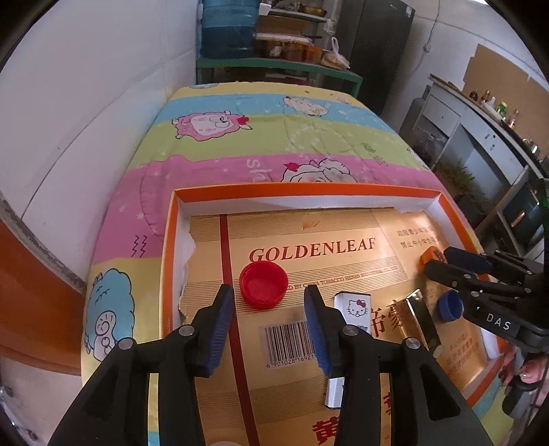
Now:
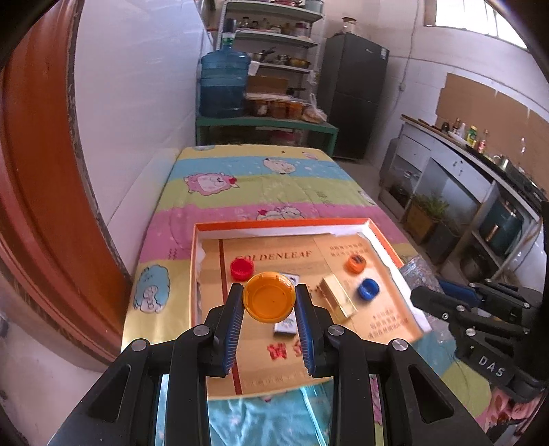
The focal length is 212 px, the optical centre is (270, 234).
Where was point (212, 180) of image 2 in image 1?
[213, 121]
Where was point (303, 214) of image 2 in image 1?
[352, 174]
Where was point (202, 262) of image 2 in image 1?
[190, 264]
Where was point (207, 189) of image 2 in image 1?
[204, 131]
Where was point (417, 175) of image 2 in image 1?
[442, 139]
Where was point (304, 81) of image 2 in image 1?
[320, 29]
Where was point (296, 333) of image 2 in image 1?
hidden
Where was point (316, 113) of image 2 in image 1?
[338, 58]
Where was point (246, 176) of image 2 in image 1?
[262, 115]
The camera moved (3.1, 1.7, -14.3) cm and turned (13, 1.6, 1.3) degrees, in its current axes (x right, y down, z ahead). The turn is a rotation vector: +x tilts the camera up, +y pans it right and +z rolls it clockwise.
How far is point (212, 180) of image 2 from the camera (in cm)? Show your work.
Same point in image 1: (213, 121)
Lens distortion: too large to triangulate
Depth by eye ~ 45.6 cm
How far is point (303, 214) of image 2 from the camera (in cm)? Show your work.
Same point in image 1: (352, 174)
Lens distortion: too large to triangulate
Depth by eye ~ 39.5 cm
